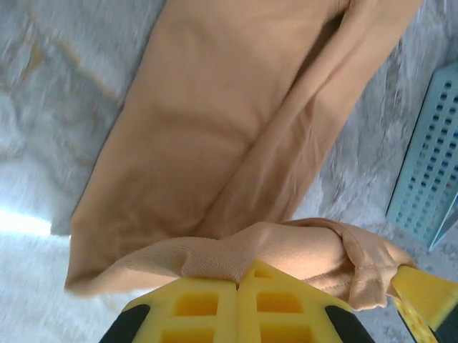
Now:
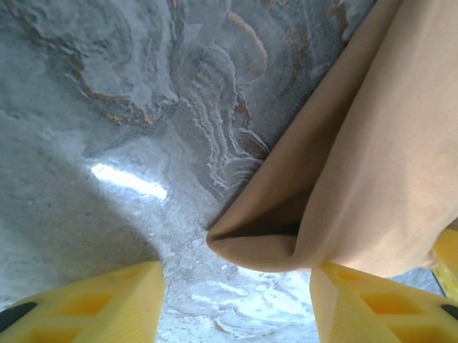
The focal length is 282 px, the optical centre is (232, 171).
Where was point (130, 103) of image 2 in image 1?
out of view
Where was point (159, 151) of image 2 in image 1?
[23, 168]
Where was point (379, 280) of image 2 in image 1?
on the gripper
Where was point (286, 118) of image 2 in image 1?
[100, 145]
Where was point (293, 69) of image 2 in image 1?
[93, 121]
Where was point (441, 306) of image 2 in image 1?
on the gripper
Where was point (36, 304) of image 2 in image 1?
on the gripper
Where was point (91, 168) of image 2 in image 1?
out of view
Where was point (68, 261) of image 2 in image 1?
out of view
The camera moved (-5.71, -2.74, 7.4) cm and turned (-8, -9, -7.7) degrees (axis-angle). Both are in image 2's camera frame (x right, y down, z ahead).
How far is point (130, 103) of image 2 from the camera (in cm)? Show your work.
Same point in image 1: out of view, so can't triangulate
Depth: about 5.8 cm
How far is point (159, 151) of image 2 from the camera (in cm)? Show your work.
Same point in image 1: (23, 168)
Lens distortion: small
Corrected for the turn = (23, 168) rotated by (8, 9, 7.7) degrees = (87, 107)
Disparity in x = 87 - 159 = -72 px
Pixels from centre = 87 - 232 = -145 px
Depth = (focal length * move right - pixels from centre * move ahead) / disparity = (282 * (-5.71) - (-145) * 7.4) / (-72) = (-1610.22 - (-1073)) / (-72) = -537.22 / (-72) = 7.5 cm
